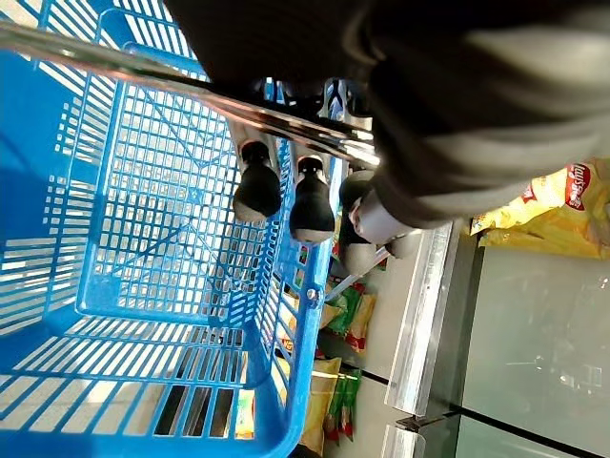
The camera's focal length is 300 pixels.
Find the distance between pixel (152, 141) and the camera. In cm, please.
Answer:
37.5 centimetres
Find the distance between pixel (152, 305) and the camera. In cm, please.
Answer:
40.2 centimetres
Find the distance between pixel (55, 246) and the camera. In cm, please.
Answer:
30.6 centimetres
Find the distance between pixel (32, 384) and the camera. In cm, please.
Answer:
24.5 centimetres
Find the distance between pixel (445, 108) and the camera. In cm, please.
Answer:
5.3 centimetres
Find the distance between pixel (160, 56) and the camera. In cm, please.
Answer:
35.2 centimetres
